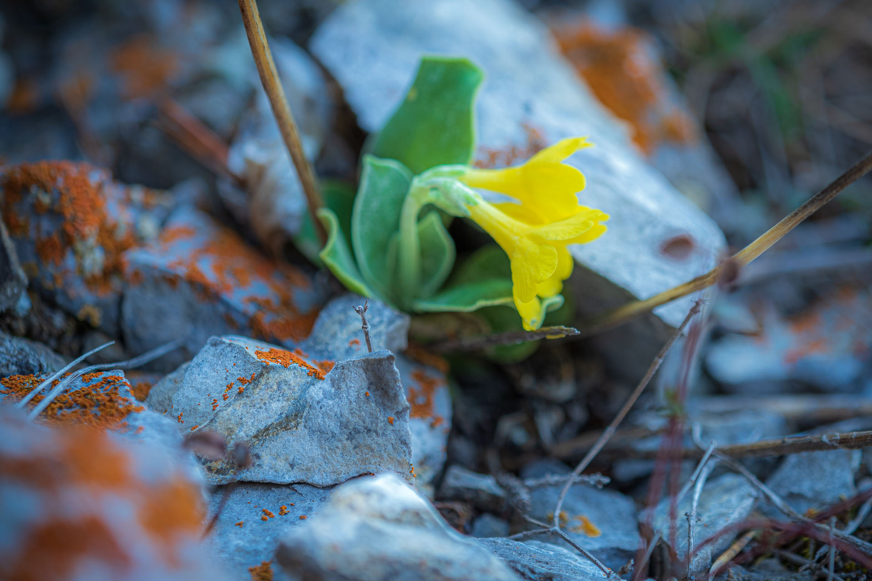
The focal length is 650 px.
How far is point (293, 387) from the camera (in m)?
0.123
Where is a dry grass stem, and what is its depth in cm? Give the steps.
Pixel: (624, 410)
Endpoints: (553, 524), (699, 301)
Size in pixels = √((699 − 553)² + (524 − 301)²) = 267 px
Real size ≈ 5.3 cm
Distance = focal length × real size ÷ size in pixels = 650 × 5.3 ÷ 267 = 12.9 cm
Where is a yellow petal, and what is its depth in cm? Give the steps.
Pixel: (560, 150)
Endpoints: (527, 163), (587, 140)
Size in pixels = √((587 − 527)² + (163 − 140)²) = 64 px
Real size ≈ 1.3 cm
Distance = focal length × real size ÷ size in pixels = 650 × 1.3 ÷ 64 = 13.2 cm
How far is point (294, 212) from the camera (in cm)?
16.5
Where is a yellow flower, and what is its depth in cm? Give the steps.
Pixel: (536, 253)
Endpoints: (533, 226), (540, 326)
Size in pixels = √((540 − 533)² + (326 − 226)²) = 100 px
Real size ≈ 2.0 cm
Distance = focal length × real size ÷ size in pixels = 650 × 2.0 ÷ 100 = 13.0 cm
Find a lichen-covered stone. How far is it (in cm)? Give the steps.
Pixel: (295, 412)
Endpoints: (177, 391), (409, 433)
Size in pixels = √((409 − 177)² + (433 − 391)²) = 236 px
Real size ≈ 4.4 cm
Distance = focal length × real size ÷ size in pixels = 650 × 4.4 ÷ 236 = 12.1 cm
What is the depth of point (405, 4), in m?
0.206
